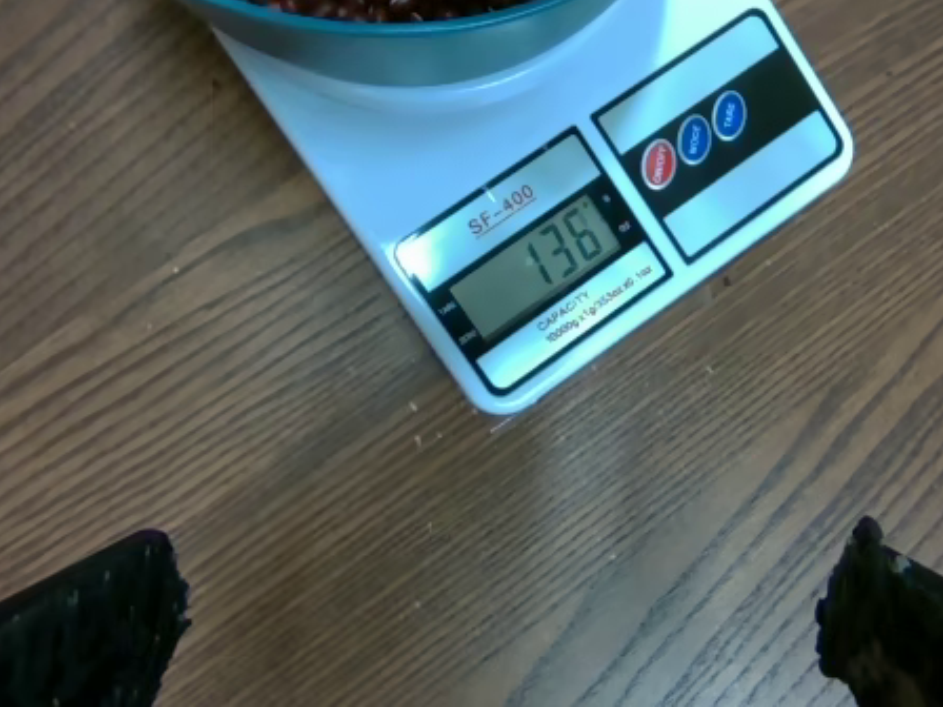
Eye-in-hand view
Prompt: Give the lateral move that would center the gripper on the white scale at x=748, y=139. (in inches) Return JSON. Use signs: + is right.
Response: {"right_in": 2.9}

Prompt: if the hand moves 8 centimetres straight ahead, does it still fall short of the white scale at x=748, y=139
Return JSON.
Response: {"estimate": true}

